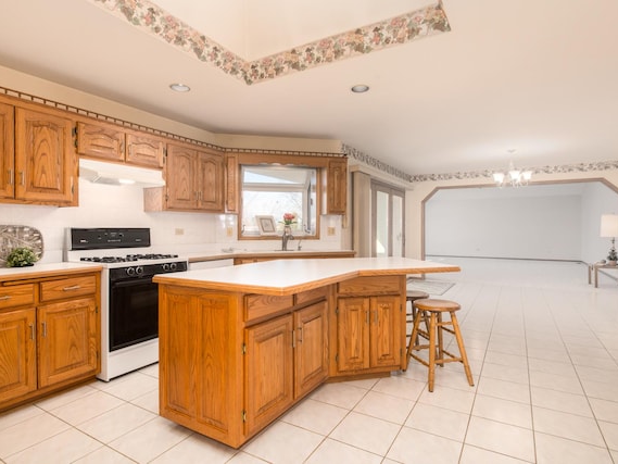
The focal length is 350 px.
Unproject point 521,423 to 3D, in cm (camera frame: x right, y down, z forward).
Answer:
(127, 114, 209)

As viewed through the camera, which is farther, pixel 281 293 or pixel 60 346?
pixel 60 346

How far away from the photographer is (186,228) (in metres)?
4.27

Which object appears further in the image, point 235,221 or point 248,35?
point 235,221

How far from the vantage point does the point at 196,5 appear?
2486 mm

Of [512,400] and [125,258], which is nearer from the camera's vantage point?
[512,400]

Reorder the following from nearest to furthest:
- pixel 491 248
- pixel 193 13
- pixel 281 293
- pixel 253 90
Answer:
pixel 281 293 → pixel 193 13 → pixel 253 90 → pixel 491 248

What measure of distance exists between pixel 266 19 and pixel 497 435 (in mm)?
3264

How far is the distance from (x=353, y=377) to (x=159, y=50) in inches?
110

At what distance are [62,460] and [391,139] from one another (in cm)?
467

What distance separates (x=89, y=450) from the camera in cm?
186

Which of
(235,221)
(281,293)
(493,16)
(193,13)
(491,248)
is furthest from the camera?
(491,248)

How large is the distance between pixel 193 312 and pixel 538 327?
4.06m

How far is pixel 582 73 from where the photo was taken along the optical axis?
9.29 ft

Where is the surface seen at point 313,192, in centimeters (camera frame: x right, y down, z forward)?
(6, -55, 494)

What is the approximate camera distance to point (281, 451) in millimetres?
1831

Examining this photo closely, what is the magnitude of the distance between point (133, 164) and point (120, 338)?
5.28 ft

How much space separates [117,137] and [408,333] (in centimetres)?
352

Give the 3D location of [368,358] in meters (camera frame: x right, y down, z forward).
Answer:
(0.45, 0.95, 2.65)

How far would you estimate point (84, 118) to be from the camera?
9.68ft

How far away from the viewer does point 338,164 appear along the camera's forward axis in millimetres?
4748

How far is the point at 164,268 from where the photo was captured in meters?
3.12

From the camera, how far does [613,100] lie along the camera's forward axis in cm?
342
